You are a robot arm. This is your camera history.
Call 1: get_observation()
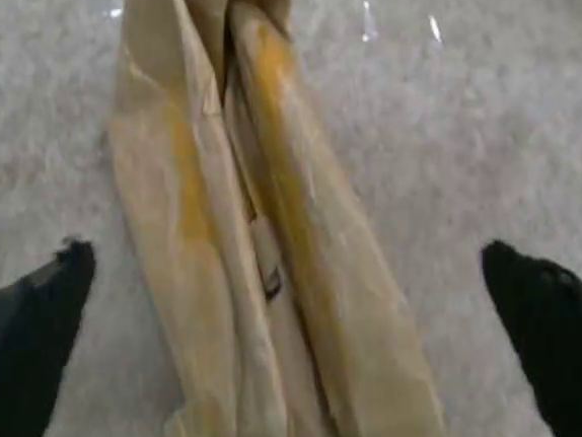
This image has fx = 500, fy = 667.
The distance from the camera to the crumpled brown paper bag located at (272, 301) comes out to 13 centimetres.
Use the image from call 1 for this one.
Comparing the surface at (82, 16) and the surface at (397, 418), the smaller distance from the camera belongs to the surface at (397, 418).
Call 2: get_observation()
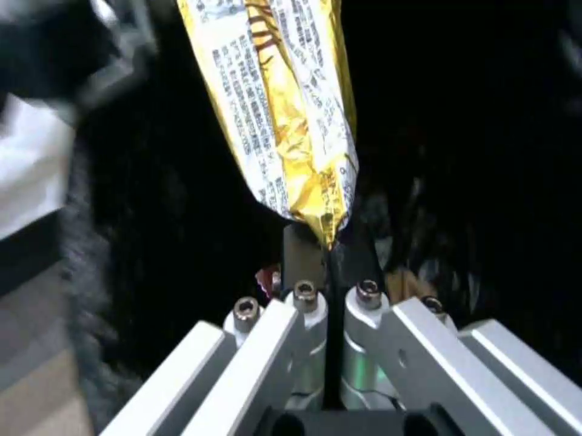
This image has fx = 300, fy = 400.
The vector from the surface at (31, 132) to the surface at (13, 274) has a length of 22 centimetres.
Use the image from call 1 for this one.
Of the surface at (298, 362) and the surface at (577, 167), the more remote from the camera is the surface at (577, 167).
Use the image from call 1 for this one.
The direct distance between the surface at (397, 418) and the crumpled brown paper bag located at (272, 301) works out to 4 centimetres.
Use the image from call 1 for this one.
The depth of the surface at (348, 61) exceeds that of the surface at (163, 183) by 6 centimetres.
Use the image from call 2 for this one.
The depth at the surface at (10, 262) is 47 centimetres.
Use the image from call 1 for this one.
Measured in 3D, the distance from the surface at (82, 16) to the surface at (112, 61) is 2 centimetres.
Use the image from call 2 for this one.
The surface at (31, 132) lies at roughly 38 centimetres from the camera.
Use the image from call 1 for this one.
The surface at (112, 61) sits 18 centimetres from the camera.
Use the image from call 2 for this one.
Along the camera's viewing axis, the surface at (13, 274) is 48 centimetres out.
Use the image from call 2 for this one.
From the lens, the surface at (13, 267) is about 48 centimetres away.
